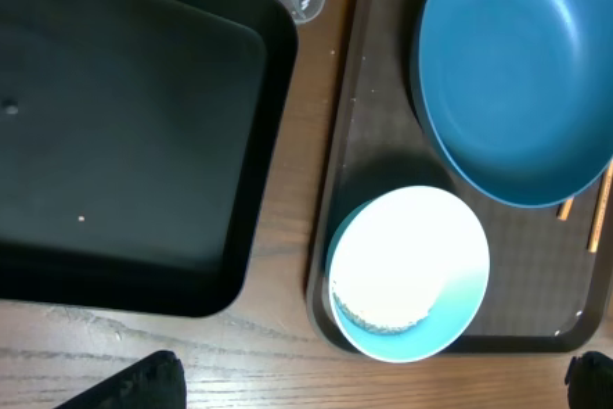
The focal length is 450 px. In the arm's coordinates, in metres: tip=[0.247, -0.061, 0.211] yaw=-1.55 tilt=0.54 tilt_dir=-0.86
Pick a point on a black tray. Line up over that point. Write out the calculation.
Black tray: pixel (112, 68)
Going straight down, the gripper lands at: (233, 233)
Gap right in the picture: about -0.063 m
Gap up in the picture: about 0.096 m
Picture right, in the arm's axes = (cos(yaw), sin(yaw)) = (cos(-1.55), sin(-1.55)) = (0.021, -1.000)
Picture up, in the arm's axes = (-sin(yaw), cos(yaw)) = (1.000, 0.021)
Move = gap right * picture right + gap up * picture up = -0.063 * (0.021, -1.000) + 0.096 * (1.000, 0.021) = (0.095, 0.065) m
Target = tip + move = (0.247, -0.061) + (0.095, 0.065) = (0.342, 0.004) m
Distance to move = sqrt(0.095^2 + 0.065^2) = 0.115 m
Lined up already (within 0.02 m)? 0.115 >= 0.02, so no
